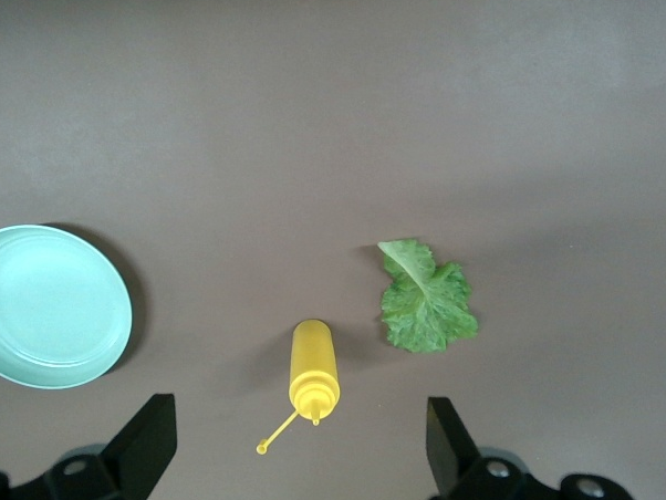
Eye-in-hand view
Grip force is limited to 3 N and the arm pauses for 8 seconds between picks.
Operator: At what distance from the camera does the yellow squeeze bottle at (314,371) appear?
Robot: Measured from the camera, the yellow squeeze bottle at (314,371) is 40.2 cm away.
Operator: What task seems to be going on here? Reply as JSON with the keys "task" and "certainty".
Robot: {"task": "possibly picking up one of the food-related items on the surface", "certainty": "low"}
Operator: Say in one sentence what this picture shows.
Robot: A plate, a squeeze bottle and a lettuce leaf lie on a plain surface in front of two dark gripper fingers.
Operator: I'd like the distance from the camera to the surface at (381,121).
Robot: Seen from the camera, the surface at (381,121) lies at a depth of 48.1 cm.
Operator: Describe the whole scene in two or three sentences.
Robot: A plain grey-brown surface holds a mint green plate at the left edge, a yellow squeeze bottle near the middle and a green lettuce leaf to the right. Two black gripper fingers reach in from the bottom corners, and nothing is held between them.
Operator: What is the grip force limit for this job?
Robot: The grip force limit is 3 N.
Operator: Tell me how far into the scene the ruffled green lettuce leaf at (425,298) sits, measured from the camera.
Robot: The z-distance from the camera to the ruffled green lettuce leaf at (425,298) is 51.3 cm.
